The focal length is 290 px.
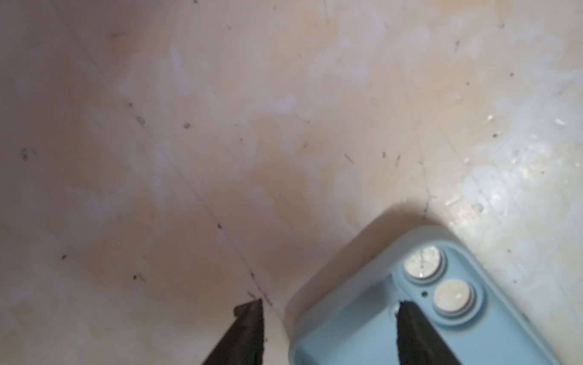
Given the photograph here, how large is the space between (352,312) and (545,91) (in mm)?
97

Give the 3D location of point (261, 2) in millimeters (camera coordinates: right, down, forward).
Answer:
(-9, -53, 88)

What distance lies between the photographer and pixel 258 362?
9.4 centimetres

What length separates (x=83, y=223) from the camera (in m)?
0.118

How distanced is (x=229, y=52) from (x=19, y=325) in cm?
13.0

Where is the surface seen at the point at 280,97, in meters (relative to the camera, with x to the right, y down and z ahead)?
(-0.003, -0.026, 0.095)

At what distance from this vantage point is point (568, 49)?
0.077m

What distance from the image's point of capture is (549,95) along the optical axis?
8.1 centimetres

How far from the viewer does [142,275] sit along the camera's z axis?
0.396 feet

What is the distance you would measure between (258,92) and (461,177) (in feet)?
0.243

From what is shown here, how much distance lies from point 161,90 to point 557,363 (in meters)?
0.173

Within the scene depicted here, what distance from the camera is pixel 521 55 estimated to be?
80 millimetres

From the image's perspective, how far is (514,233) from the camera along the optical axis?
3.74 inches

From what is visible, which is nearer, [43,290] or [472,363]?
[472,363]

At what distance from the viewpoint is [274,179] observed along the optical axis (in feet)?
0.337

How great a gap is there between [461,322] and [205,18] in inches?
5.20

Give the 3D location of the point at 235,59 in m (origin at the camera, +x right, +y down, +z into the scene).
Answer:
(-0.018, -0.037, 0.094)

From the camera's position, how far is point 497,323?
10.1 cm

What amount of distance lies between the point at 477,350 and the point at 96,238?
0.146 metres

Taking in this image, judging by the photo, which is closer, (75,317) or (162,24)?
(162,24)

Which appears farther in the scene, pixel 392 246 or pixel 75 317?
pixel 75 317
